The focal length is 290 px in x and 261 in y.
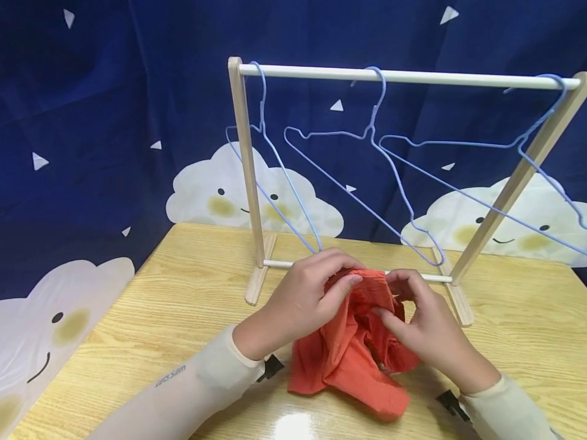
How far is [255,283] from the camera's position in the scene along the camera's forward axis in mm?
617

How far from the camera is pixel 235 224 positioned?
2.558ft

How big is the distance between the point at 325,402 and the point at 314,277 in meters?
0.271

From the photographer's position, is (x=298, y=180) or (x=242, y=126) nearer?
(x=242, y=126)

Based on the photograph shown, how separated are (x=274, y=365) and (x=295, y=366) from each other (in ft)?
0.349

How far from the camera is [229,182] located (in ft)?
2.306

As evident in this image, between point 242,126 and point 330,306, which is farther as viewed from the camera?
point 242,126

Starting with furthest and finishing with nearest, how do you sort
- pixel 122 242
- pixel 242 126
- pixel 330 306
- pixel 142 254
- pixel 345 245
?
pixel 345 245 > pixel 142 254 > pixel 122 242 > pixel 242 126 > pixel 330 306

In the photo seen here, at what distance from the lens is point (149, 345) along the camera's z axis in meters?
0.521

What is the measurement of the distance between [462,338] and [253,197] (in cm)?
38.8

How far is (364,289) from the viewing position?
0.394 metres

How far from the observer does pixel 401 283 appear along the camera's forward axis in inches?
16.40

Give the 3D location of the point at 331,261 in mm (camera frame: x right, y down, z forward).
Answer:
(45, 55, 344)

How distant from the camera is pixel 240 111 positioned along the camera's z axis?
0.406 meters

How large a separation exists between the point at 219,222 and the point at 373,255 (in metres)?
0.405

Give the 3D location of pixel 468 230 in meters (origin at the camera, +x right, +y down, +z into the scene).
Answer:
(0.400, 0.028, 0.666)

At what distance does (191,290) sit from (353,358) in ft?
1.187

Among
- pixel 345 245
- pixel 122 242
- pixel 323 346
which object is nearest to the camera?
pixel 323 346

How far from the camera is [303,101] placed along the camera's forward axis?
1.767 ft

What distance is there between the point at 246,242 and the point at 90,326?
0.360 metres

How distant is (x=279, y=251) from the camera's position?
0.715m

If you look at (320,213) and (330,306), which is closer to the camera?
(330,306)

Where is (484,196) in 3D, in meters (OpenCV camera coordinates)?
(0.401, -0.055, 0.613)
